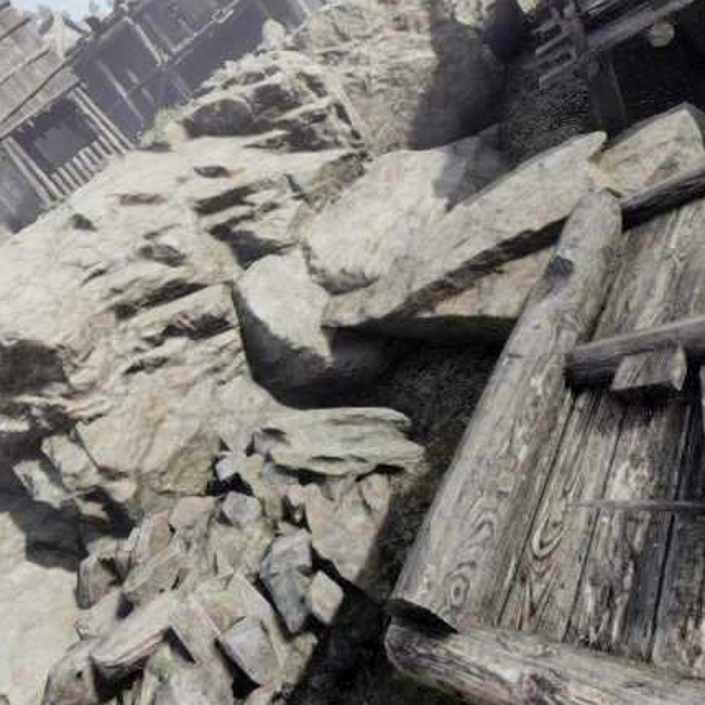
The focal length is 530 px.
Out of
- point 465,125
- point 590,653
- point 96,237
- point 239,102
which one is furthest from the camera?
point 465,125

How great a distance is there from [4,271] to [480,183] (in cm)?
1073

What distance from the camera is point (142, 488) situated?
9360mm

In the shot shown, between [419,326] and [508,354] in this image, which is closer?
[508,354]

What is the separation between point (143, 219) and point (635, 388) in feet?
32.9

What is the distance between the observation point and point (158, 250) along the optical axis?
34.9ft

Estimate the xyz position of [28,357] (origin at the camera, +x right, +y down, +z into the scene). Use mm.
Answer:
(-6027, 77, 9239)

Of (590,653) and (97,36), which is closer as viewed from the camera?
(590,653)

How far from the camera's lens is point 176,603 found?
7713 mm

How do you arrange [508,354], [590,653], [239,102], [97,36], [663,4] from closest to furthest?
[590,653] < [508,354] < [663,4] < [239,102] < [97,36]

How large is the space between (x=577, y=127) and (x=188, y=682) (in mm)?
13742

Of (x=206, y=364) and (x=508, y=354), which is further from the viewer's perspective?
(x=206, y=364)

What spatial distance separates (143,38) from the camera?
20.3 m

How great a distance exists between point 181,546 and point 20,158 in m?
14.7

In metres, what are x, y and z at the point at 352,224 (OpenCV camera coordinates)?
(-0.04, -2.90, 11.54)

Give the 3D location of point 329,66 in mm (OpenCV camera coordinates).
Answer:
(-722, -8663, 15085)

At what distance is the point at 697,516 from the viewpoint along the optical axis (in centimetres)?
302

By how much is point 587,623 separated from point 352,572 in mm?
4739

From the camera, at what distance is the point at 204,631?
7173 mm

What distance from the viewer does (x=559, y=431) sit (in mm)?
4115

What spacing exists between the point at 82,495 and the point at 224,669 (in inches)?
166

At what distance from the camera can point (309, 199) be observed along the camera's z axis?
12.5 meters

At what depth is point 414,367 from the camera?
1015 centimetres
